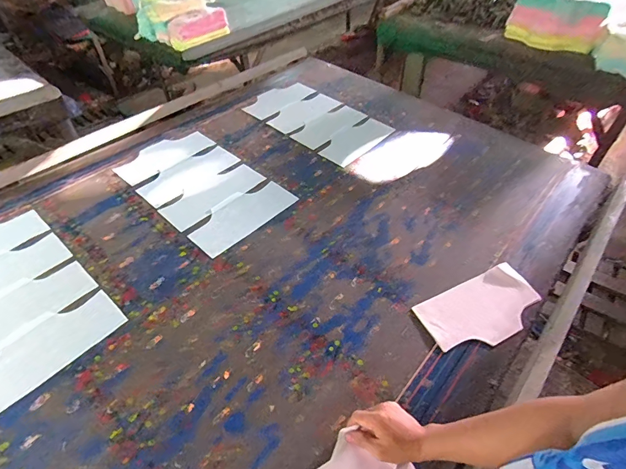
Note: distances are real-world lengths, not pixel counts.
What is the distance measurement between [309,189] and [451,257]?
408 millimetres

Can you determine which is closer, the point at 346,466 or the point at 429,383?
the point at 346,466

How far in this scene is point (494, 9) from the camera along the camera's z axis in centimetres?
164.1

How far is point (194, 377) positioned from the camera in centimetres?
67.2

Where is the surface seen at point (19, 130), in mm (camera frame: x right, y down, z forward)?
(-1092, -388, 1371)

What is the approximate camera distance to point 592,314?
1677 mm

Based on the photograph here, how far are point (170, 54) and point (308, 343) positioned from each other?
173.1cm

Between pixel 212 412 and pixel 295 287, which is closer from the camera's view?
pixel 212 412

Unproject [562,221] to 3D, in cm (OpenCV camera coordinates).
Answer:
(65.7, -3.6, 97.3)

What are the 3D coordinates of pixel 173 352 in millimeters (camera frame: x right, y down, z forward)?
(-266, 224, 702)

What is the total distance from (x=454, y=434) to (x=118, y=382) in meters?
0.569

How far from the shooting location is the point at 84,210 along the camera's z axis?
3.097ft

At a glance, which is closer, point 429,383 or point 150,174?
point 429,383

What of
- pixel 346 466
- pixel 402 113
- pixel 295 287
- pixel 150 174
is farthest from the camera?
pixel 402 113

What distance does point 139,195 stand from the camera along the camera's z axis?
985 millimetres

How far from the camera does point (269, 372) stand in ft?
2.234

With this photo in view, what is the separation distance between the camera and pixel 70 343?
0.703m

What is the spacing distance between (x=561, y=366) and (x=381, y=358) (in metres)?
1.314

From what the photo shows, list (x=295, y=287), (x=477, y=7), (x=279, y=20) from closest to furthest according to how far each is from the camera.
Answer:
(x=295, y=287)
(x=477, y=7)
(x=279, y=20)

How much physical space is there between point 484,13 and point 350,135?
3.248 ft

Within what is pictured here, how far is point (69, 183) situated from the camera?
100.1cm

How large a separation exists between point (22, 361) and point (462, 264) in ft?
3.021

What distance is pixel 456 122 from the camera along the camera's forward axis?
122.7cm
